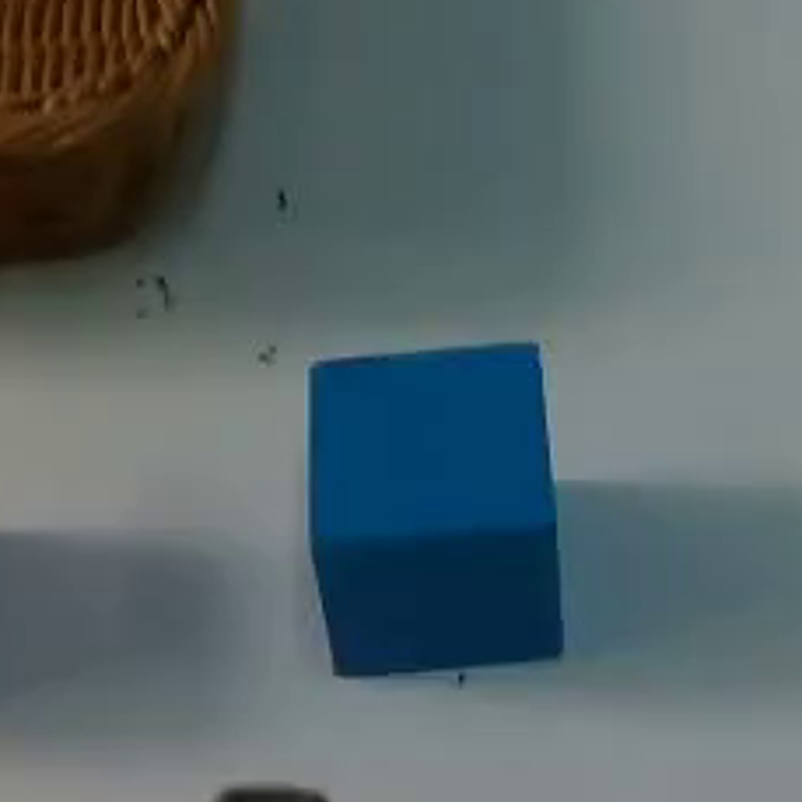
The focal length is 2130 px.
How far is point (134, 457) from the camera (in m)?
0.511
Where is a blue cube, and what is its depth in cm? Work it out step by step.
Pixel: (429, 443)
Endpoints: (418, 356), (445, 667)
Apparent span = √((445 − 418)² + (667 − 356)²) = 312 px
True span ≈ 6.8 cm
Distance = focal length × true span ÷ apparent span = 2130 × 6.8 ÷ 312 = 46.4 cm
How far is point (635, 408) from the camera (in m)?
0.509
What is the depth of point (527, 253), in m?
0.544
